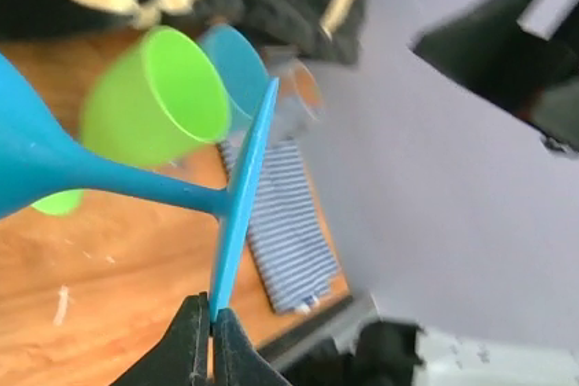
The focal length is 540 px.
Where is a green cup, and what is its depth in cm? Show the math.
Location: (157, 106)
Endpoints: (114, 64), (188, 151)
Apparent size = √((188 − 114)² + (151 − 64)²) = 114 px
Physical size ≈ 7.4 cm
Distance = focal length × physical size / apparent size = 540 × 7.4 / 114 = 35.1 cm
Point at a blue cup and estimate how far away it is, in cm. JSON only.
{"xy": [233, 57], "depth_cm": 45.7}
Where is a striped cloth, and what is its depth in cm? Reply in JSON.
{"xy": [297, 264], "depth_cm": 73.0}
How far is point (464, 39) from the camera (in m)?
0.338
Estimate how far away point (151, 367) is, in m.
0.089
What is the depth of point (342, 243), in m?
0.948
